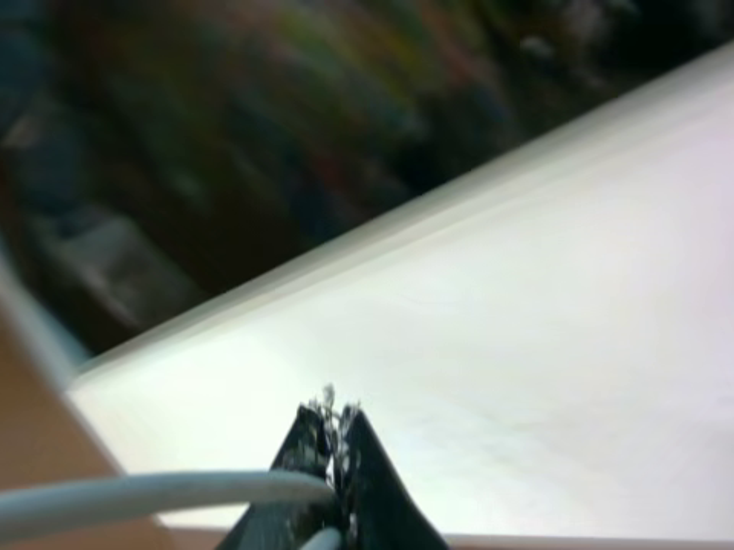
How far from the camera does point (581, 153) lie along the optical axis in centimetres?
37.5

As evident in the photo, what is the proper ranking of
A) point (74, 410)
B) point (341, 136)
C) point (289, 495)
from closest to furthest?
point (289, 495)
point (74, 410)
point (341, 136)

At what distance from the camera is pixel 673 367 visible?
409 millimetres

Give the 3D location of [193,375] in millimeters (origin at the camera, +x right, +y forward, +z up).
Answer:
(-255, 709, -147)

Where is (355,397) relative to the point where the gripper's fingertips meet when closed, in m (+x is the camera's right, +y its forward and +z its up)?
(-0.005, 0.482, -0.108)

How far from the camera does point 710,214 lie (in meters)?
0.353

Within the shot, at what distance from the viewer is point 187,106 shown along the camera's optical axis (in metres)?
1.457

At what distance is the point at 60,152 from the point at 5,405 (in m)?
0.593

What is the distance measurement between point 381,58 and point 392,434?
155.8 centimetres

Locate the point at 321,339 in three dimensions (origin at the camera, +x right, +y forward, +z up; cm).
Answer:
(-5.2, 56.0, -7.3)

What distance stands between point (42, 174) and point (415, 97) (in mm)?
1258

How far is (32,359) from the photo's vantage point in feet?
3.014

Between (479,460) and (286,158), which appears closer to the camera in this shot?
(479,460)

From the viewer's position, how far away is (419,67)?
1.754 metres

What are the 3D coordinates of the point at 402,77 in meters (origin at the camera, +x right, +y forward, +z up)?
(0.125, 1.794, 0.711)

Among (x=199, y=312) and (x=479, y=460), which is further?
(x=199, y=312)

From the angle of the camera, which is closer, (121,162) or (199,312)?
(199,312)

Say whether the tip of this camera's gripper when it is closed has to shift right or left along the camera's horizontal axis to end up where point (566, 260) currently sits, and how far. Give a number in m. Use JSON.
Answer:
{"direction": "right", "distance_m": 0.165}

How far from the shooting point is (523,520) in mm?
549

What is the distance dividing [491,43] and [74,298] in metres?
1.427

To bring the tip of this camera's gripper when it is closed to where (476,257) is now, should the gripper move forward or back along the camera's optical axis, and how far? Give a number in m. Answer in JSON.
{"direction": "forward", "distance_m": 0.342}

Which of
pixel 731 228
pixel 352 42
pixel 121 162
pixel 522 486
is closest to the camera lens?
pixel 731 228

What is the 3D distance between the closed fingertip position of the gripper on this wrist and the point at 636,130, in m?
0.350

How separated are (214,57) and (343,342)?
4.558 feet

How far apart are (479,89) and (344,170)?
0.574 m

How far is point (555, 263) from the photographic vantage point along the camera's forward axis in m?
0.411

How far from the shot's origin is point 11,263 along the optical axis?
95.2 centimetres
